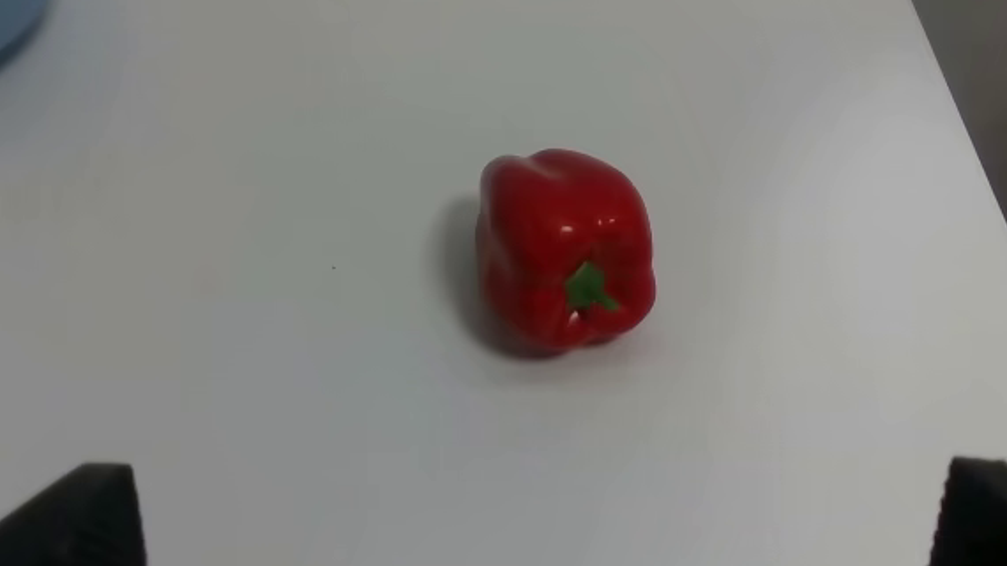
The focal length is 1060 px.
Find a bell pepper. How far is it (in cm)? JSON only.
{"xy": [564, 252], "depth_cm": 41.2}
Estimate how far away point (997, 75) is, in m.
0.83
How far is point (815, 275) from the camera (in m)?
0.48
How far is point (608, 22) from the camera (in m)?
0.59
